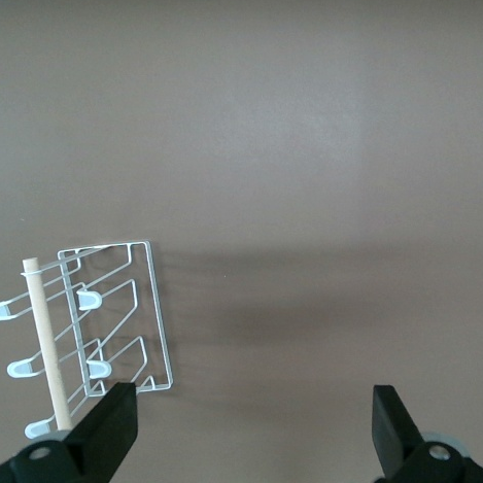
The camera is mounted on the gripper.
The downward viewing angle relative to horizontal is 78 deg.
